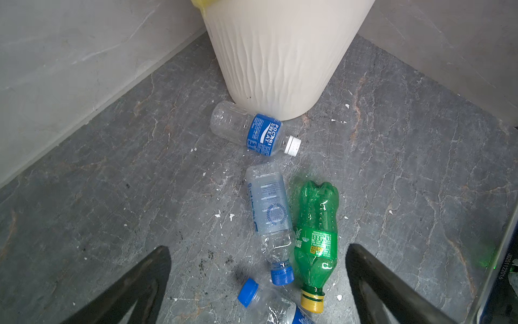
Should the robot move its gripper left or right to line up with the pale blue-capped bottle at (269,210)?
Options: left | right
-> right
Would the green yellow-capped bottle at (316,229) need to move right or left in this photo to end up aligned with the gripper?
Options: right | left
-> left
